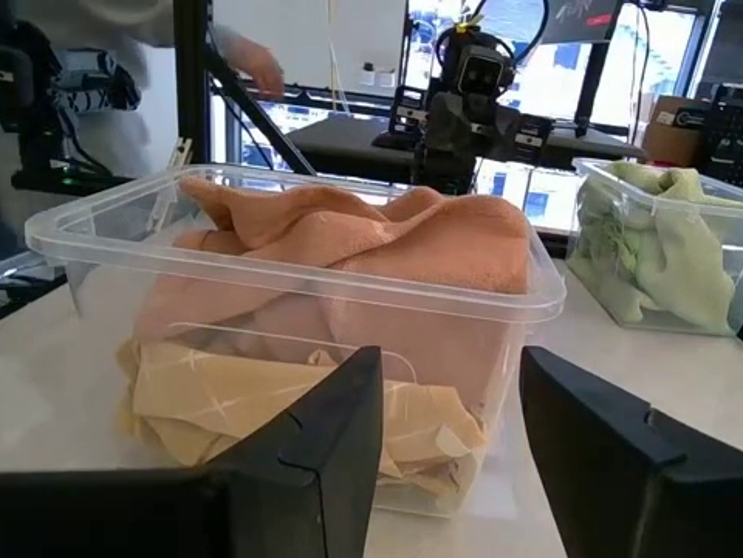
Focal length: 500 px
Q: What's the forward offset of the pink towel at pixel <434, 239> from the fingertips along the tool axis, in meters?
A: That'd be 0.169 meters.
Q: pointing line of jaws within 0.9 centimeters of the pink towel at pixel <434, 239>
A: no
